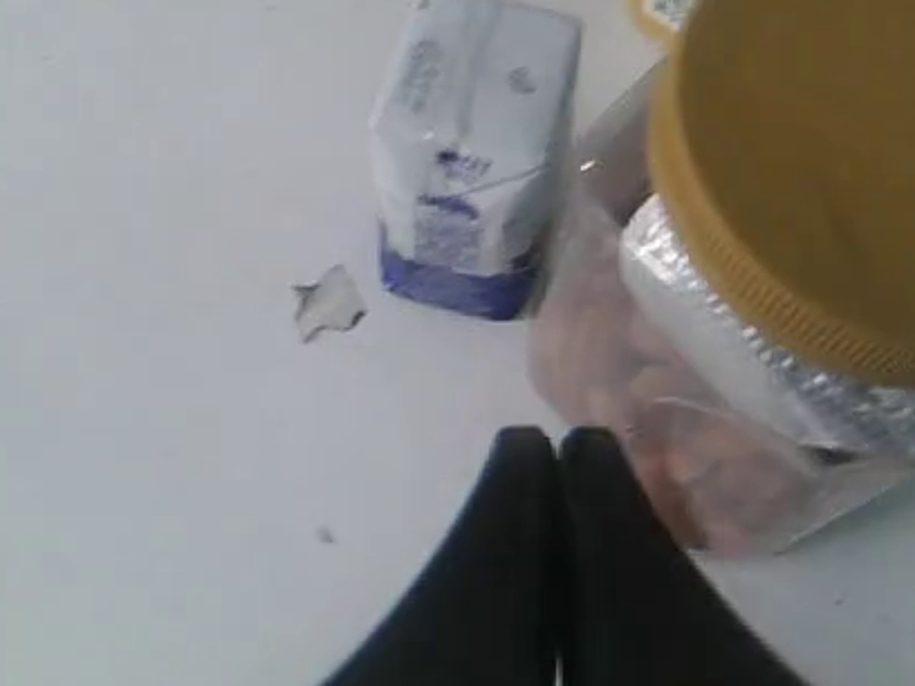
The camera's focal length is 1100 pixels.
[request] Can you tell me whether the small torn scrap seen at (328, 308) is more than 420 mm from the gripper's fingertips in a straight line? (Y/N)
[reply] N
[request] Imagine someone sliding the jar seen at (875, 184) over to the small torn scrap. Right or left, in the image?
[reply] left
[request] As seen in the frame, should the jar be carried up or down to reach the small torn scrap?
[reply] down
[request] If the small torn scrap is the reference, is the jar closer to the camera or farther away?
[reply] closer
